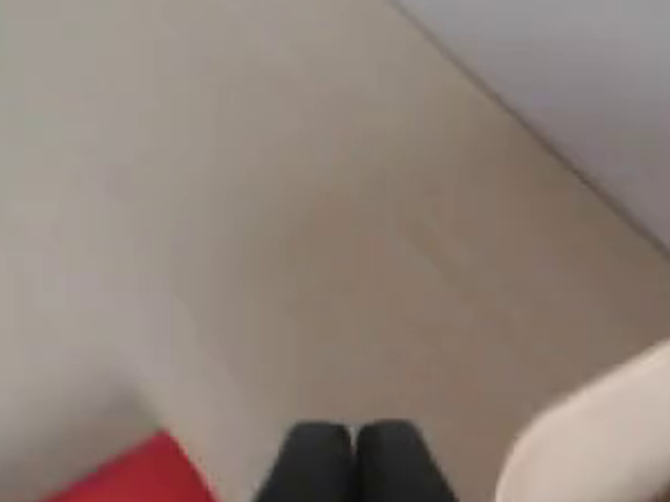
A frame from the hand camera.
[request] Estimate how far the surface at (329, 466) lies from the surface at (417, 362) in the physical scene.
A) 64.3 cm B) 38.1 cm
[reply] B
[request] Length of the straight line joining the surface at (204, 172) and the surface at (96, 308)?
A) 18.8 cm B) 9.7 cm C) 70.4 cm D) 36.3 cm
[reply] B
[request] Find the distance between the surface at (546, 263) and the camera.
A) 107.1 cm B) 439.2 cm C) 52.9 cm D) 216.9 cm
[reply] C
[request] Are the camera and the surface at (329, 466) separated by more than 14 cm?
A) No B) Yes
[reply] A
